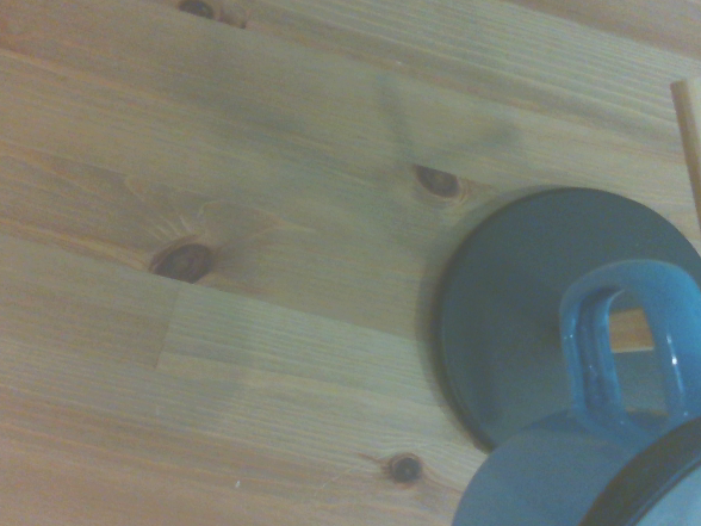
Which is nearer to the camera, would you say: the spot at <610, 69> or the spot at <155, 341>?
The spot at <155, 341>.

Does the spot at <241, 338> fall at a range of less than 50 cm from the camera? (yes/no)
Yes.

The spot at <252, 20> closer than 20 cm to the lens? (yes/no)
No.

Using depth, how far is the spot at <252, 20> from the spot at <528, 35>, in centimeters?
~15.5 cm.

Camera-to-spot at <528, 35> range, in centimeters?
~41.0 cm.

